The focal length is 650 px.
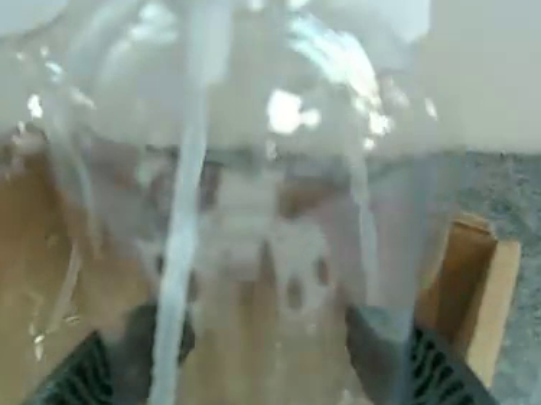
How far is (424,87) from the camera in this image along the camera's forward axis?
0.255 m

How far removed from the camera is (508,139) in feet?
0.870

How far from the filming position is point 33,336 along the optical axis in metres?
0.188

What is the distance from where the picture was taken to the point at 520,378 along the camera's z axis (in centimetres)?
17.5

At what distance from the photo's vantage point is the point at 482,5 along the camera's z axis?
0.769 ft

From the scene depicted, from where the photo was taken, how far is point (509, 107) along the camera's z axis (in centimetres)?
25.7

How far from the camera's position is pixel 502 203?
0.237 m

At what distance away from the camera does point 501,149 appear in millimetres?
268
